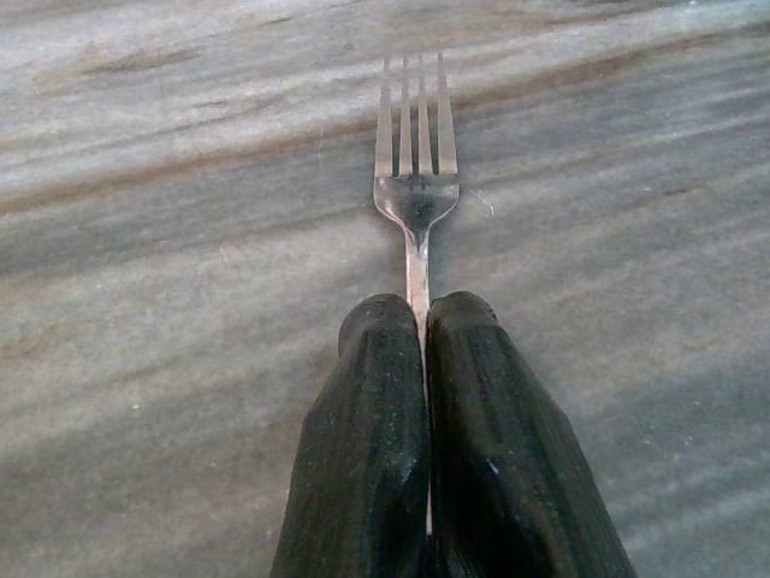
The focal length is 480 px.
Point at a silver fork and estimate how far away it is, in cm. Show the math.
Position in the image: (413, 198)
Endpoints: (377, 207), (452, 207)
Size in pixels = 452 - 377 = 75 px
Physical size ≈ 2.1 cm
Distance from the camera = focal length · physical size / size in pixels = 480 · 2.1 / 75 = 13.4 cm
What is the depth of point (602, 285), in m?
0.115
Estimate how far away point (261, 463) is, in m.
0.098
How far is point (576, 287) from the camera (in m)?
0.116
